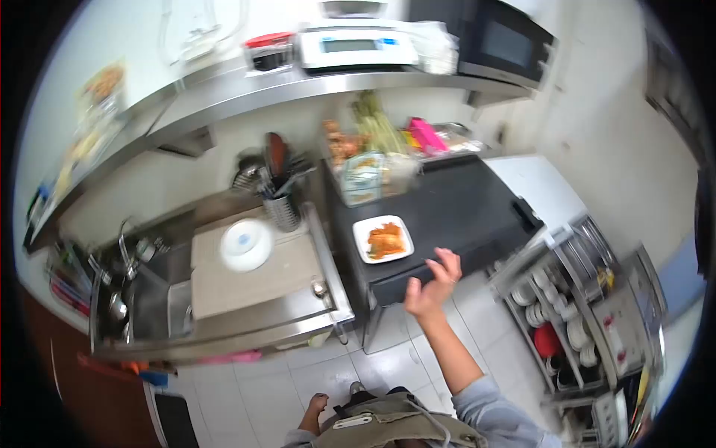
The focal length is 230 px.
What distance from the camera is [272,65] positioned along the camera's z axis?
400 millimetres

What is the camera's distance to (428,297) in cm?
35.3

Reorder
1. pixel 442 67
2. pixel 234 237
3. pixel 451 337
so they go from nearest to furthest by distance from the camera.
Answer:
pixel 451 337, pixel 442 67, pixel 234 237

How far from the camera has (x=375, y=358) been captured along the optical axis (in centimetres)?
121.4

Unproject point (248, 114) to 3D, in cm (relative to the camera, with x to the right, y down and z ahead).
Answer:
(-40.4, -37.8, 66.5)

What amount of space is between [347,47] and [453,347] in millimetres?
635

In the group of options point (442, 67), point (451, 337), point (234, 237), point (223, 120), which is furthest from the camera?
point (234, 237)

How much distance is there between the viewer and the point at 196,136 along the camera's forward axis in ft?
1.864

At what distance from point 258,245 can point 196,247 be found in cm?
30.2

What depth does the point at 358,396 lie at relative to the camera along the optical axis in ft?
3.380

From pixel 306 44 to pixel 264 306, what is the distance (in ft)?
2.547

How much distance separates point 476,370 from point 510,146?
4.706 ft

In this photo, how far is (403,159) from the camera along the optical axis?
1.629 feet

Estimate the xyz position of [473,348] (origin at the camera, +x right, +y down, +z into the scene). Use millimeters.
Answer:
(779, 894, 1305)

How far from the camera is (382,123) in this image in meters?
0.533

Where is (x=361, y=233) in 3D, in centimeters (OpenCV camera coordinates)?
(-0.3, 2.3, 46.8)

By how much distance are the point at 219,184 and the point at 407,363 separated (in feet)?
4.656

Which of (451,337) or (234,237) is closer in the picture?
(451,337)

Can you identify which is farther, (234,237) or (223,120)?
(234,237)

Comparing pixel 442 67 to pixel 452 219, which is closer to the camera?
pixel 442 67

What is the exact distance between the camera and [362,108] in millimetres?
543

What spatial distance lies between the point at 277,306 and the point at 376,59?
2.533ft

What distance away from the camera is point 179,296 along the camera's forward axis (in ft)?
2.706
